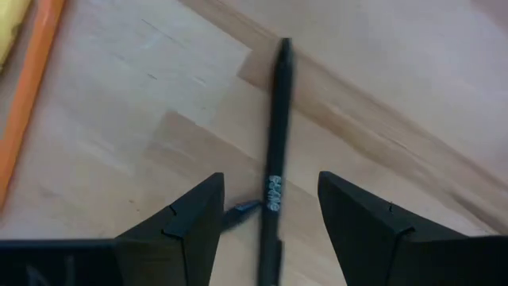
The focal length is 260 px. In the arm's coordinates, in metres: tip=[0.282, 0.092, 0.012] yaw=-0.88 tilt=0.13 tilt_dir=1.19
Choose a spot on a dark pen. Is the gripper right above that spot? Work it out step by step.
Dark pen: pixel (275, 151)
Where the gripper would land: (276, 170)
Error right in the picture ≈ 0.000 m
Error up in the picture ≈ 0.009 m
Picture right, in the arm's axes = (cos(yaw), sin(yaw)) = (cos(-0.88), sin(-0.88)) = (0.637, -0.771)
Picture up, in the arm's axes = (-sin(yaw), cos(yaw)) = (0.771, 0.637)
Move = error right × picture right + error up × picture up = 0.000 × (0.637, -0.771) + 0.009 × (0.771, 0.637) = (0.007, 0.006) m
Goal = tip + move = (0.282, 0.092) + (0.007, 0.006) = (0.289, 0.098) m
Length of the move = √(0.007² + 0.006²) = 0.009 m
Lined up (within 0.02 m)? 0.009 < 0.02, so yes
